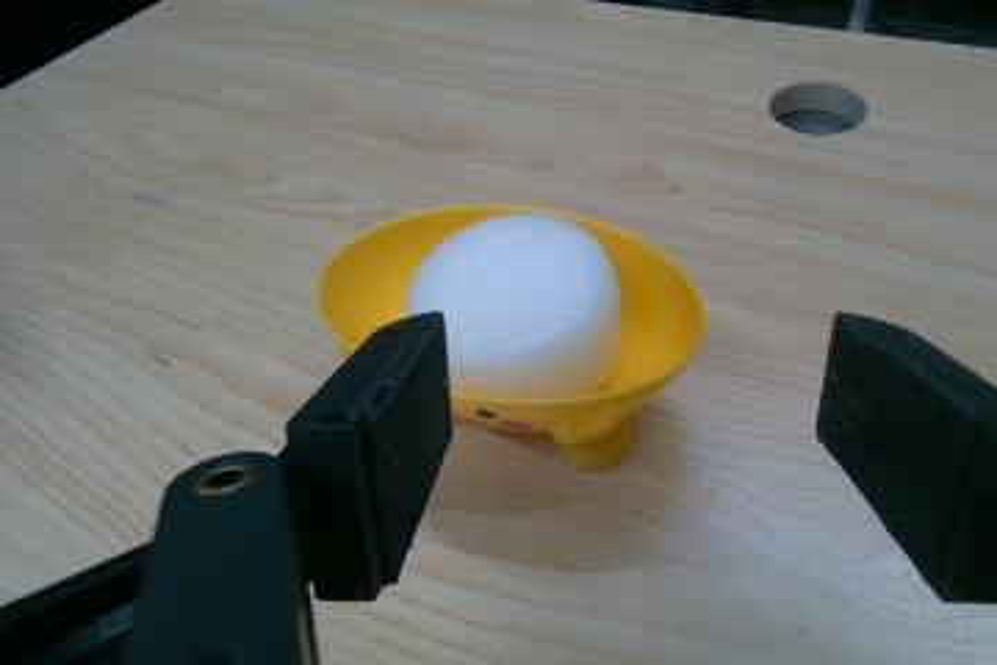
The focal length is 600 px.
Question: Determine the distance from the white ball located at (516, 278) to the yellow chick-faced bowl located at (588, 422).
Answer: ~4.6 cm

Question: Looking at the white ball located at (516, 278), how wide is it?
Answer: ~6.2 cm

